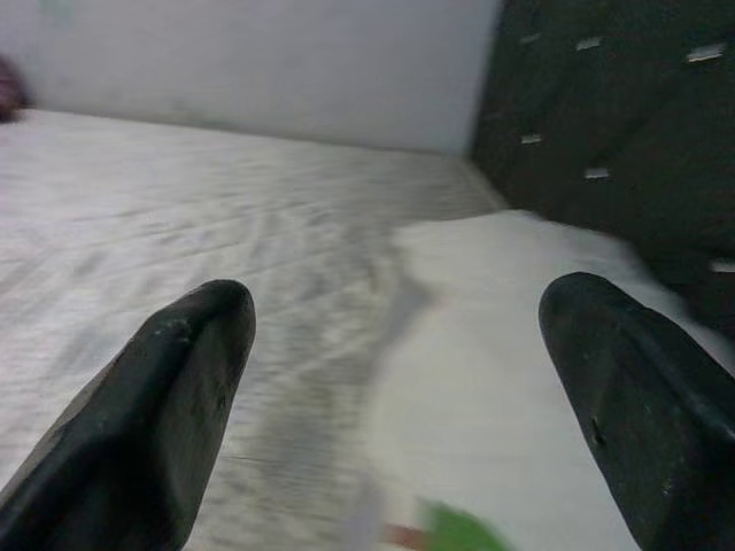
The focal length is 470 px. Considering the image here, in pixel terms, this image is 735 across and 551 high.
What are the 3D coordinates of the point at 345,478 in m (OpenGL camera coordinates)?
(-0.023, -0.176, -0.404)

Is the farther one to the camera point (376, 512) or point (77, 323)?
point (77, 323)

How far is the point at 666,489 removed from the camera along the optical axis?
0.209ft

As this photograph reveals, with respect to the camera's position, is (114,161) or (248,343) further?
(114,161)

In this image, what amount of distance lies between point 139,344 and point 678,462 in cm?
7.6

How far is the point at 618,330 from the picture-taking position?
75 millimetres

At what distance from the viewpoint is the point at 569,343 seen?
0.303 ft

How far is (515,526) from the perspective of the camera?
22.3cm

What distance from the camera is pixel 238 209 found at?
0.848 meters

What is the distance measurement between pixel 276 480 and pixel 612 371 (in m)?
0.368

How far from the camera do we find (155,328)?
0.072m

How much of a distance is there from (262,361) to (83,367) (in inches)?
6.86

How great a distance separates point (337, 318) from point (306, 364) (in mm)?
95

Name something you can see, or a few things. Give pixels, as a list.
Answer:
- pillow (517, 380)

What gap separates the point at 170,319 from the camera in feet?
0.245

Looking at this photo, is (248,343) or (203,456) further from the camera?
(248,343)

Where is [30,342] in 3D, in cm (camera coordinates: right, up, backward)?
(-35.5, -7.2, -48.7)

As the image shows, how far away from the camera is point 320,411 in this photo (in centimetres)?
46.2
